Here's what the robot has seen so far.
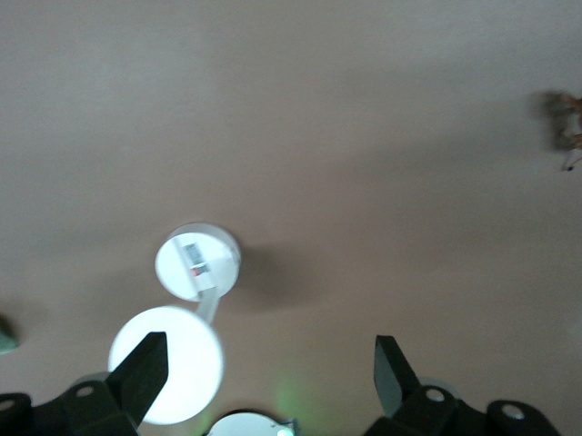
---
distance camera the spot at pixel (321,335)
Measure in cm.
61.3 centimetres
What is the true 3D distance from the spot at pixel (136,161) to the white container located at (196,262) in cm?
16.6 centimetres
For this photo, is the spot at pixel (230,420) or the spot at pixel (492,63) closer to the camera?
the spot at pixel (492,63)
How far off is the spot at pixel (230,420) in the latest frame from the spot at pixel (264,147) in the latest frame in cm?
52.9 centimetres
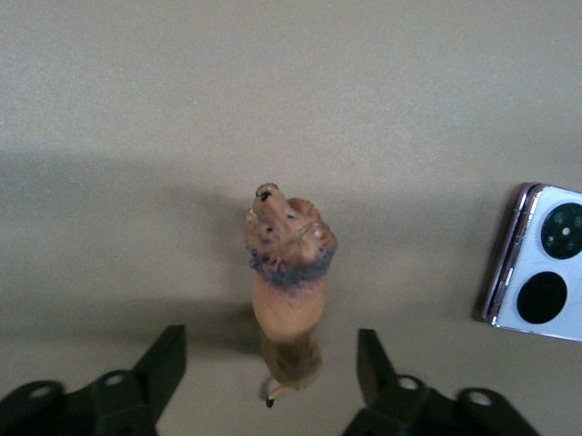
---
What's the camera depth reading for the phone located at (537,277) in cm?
19.5 centimetres
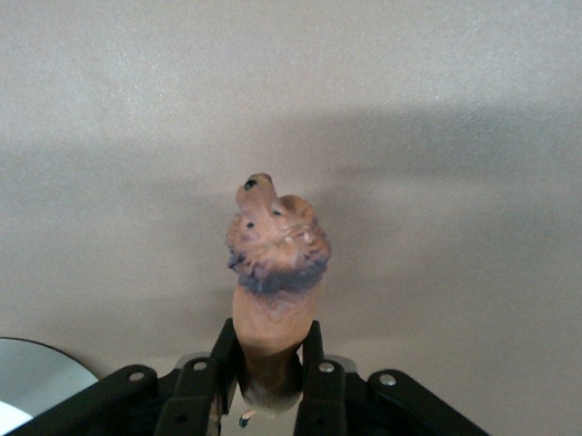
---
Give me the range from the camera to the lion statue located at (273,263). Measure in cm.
9.9 centimetres
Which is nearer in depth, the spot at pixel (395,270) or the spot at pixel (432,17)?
the spot at pixel (432,17)
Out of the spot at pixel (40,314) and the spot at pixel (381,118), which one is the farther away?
the spot at pixel (40,314)
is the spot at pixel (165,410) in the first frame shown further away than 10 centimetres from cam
yes
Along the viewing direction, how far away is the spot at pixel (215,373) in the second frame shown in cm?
19.5 centimetres
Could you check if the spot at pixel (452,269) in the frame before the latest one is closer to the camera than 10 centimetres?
no
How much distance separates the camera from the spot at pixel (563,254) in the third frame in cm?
17.9 centimetres
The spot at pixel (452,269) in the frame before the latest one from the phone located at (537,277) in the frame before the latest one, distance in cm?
4.5 centimetres
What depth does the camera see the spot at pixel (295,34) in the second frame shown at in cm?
17.0 centimetres
